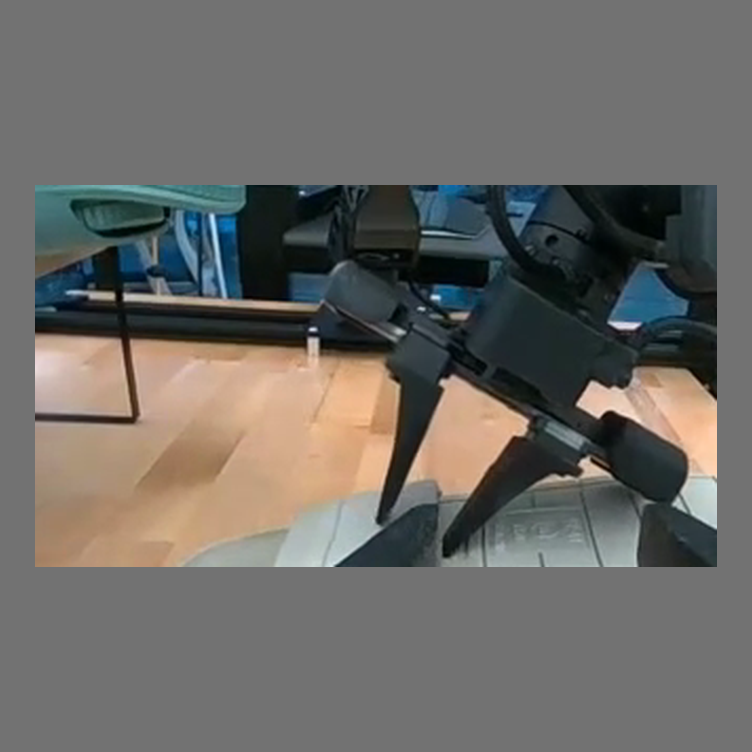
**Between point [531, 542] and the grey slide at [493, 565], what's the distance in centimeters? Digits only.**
2.6

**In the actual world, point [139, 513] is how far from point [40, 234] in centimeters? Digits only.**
17.2

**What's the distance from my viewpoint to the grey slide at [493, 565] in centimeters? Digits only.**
29.7

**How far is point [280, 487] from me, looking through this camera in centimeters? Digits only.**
47.9

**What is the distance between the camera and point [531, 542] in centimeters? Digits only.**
31.1

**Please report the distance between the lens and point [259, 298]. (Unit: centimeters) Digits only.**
112.3

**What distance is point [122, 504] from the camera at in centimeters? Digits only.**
45.7

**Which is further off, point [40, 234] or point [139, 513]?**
point [139, 513]

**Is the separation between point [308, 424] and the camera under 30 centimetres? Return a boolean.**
false

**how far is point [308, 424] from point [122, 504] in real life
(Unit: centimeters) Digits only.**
16.6

